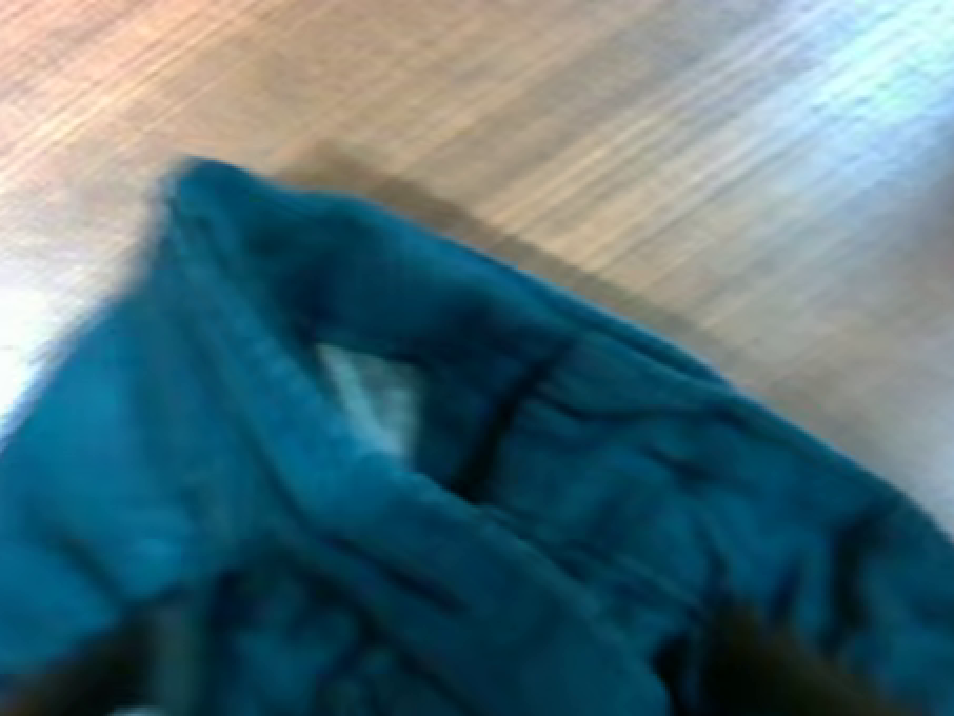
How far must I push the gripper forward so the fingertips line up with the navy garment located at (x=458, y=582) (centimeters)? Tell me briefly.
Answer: Around 2.5 cm forward.
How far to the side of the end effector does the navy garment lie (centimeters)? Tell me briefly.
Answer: 0.2 cm right, roughly.
